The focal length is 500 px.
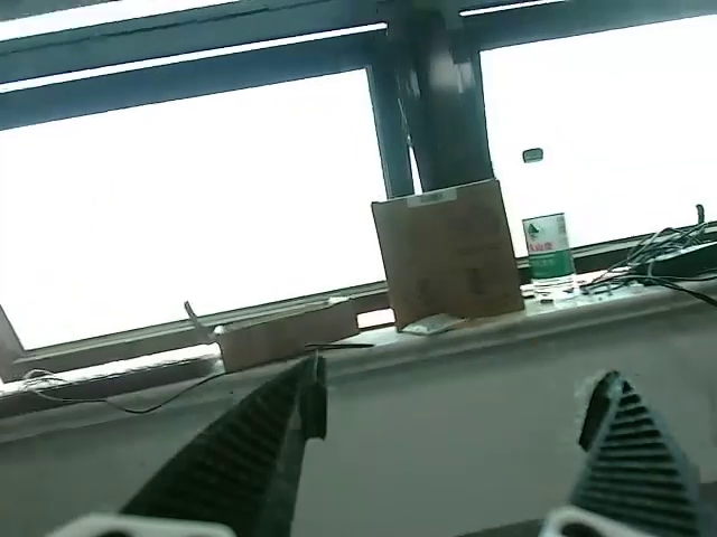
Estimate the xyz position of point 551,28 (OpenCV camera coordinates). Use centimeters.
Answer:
(31.3, -41.7, 87.7)

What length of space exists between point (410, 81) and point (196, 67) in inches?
14.97

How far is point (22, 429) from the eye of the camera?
628mm

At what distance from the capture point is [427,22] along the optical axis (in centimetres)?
81.6

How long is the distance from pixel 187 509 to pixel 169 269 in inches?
37.74

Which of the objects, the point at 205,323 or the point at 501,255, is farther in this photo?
the point at 205,323

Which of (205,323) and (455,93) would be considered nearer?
(455,93)

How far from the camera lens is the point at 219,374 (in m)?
0.631

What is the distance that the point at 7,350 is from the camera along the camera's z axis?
95.0 cm

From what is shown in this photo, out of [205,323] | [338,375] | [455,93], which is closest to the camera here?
[338,375]

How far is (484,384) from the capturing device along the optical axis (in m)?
0.649

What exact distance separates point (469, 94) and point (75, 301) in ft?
2.684

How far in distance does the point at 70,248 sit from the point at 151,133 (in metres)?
0.269

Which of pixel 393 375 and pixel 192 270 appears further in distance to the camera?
pixel 192 270

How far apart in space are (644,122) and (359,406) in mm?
731

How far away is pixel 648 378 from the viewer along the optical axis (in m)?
0.654

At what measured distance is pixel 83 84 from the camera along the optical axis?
89.0 cm

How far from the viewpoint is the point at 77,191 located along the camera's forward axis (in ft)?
3.095

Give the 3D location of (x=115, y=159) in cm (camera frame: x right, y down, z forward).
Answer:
(-47.0, -20.3, 93.8)

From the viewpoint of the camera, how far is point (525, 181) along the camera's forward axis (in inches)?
36.41

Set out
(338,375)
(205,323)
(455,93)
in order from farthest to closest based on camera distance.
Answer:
(205,323)
(455,93)
(338,375)

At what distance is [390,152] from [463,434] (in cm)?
51.3

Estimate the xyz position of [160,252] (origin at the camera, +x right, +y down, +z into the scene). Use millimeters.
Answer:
(-399, -32, 965)
